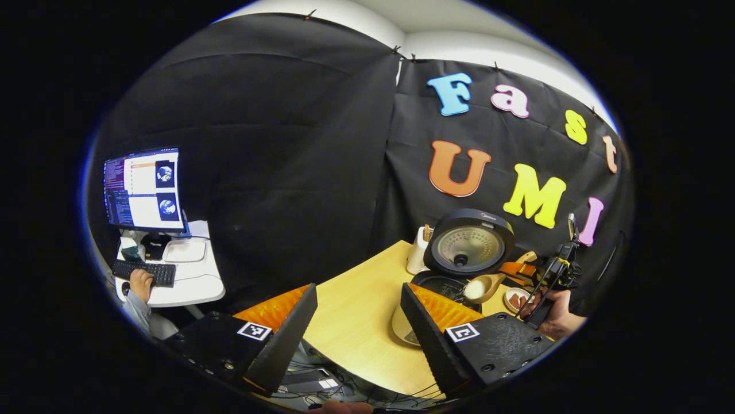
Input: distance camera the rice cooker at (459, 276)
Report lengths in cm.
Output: Approx. 43.8cm.
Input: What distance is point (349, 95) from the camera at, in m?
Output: Approx. 0.737m.
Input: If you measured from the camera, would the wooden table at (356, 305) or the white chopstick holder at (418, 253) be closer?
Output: The wooden table.
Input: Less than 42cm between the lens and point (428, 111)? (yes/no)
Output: No.
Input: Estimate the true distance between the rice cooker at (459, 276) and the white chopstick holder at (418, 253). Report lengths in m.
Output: Approx. 0.241m.
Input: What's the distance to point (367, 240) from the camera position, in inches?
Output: Approx. 46.8in.
